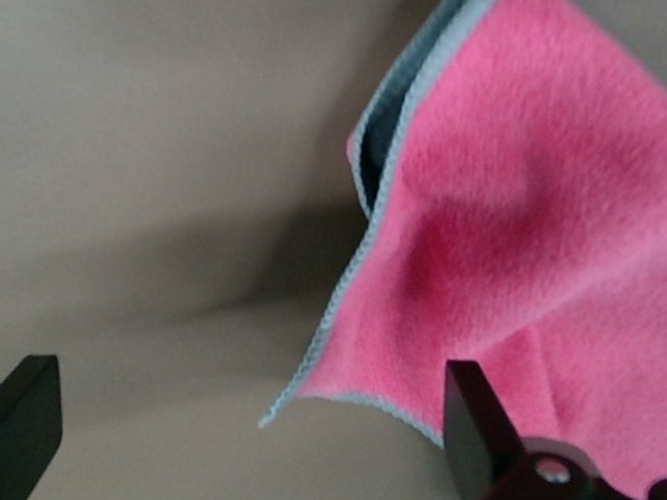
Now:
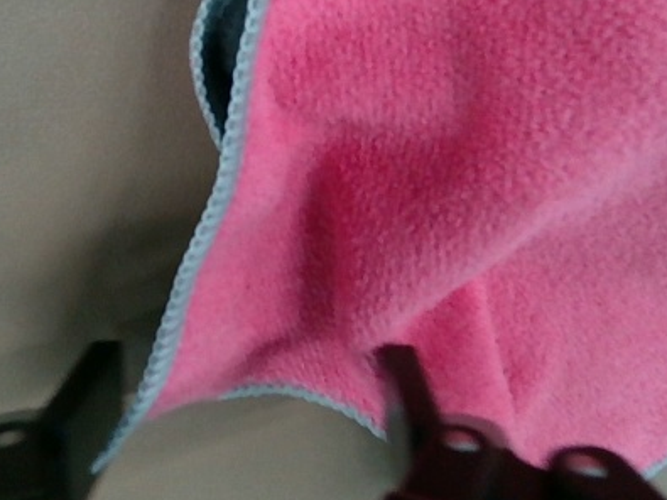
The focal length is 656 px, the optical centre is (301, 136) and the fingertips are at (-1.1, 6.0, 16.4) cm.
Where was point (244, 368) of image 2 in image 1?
[352, 378]
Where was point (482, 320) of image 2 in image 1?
[537, 360]
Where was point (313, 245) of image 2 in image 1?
[411, 287]
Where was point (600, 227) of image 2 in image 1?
[630, 296]
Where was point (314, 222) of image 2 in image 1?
[415, 270]
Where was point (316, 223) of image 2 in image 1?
[416, 271]
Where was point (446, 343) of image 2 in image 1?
[512, 375]
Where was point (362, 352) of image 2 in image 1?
[445, 372]
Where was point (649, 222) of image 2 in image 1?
out of view
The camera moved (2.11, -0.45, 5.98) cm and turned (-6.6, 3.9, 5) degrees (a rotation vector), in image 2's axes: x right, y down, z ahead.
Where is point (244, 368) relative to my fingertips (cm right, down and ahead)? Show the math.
Match in image 1: (352, 378)
Lens distortion: small
Corrected for the turn = (352, 378) rotated by (6.6, -3.9, -5) degrees = (323, 291)
Parallax in x = 323 - 244 = 79 px
Pixels from centre = 323 - 301 = 22 px
Depth = (focal length * move right - pixels from centre * move ahead) / parallax = (656 * 2.11 - 22 * 5.98) / 79 = (1384.16 - 131.56) / 79 = 1252.6 / 79 = 15.9 cm
Right of the camera = (x - centre x) * depth / focal length = (244 - 301) * 15.9 / 656 = -1.4 cm
Down from the camera = (y - centre y) * depth / focal length = (368 - 136) * 15.9 / 656 = 5.6 cm
Offset = (right, down, depth) - fingertips = (-1.4, 5.6, 15.9) - (-1.1, 6.0, 16.4) = (-0.3, -0.4, -0.5) cm
Would closing now pinch that exact spot? yes
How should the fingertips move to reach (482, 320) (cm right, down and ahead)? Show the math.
Match in image 1: (537, 360)
Lens distortion: small
Corrected for the turn = (537, 360) rotated by (6.6, -3.9, -5) degrees = (496, 256)
Parallax in y = 256 - 320 = -64 px
Pixels from centre = 256 - 136 = 120 px
Depth = (focal length * move down - pixels from centre * move ahead) / parallax = (656 * (-0.45) - 120 * 5.98) / (-64) = (-295.2 - 717.6) / (-64) = -1012.8 / (-64) = 15.8 cm
Right of the camera = (x - centre x) * depth / focal length = (482 - 301) * 15.8 / 656 = 4.4 cm
Down from the camera = (y - centre y) * depth / focal length = (320 - 136) * 15.8 / 656 = 4.4 cm
Offset = (right, down, depth) - fingertips = (4.4, 4.4, 15.8) - (-1.1, 6.0, 16.4) = (5.5, -1.6, -0.6) cm
Would closing now pinch that exact spot? no
